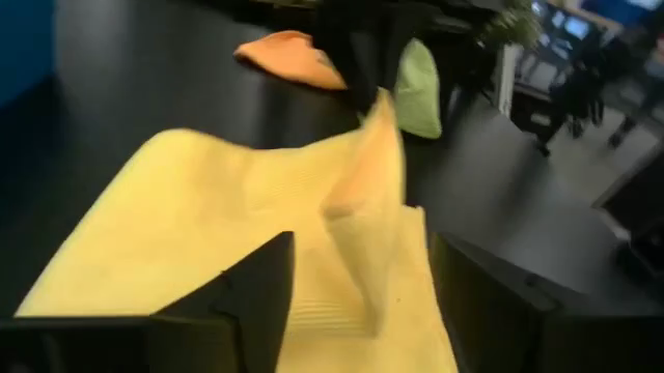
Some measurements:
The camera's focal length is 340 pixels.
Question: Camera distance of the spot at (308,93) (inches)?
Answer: Depth: 15.6 in.

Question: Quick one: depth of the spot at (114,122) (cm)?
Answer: It's about 25.7 cm away.

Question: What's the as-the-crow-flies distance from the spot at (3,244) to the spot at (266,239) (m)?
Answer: Around 0.127 m.

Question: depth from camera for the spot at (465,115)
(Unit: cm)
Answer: Somewhere near 50.0 cm.

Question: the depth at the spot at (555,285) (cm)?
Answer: 6.8 cm or so.

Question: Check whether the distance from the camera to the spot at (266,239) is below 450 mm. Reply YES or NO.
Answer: YES

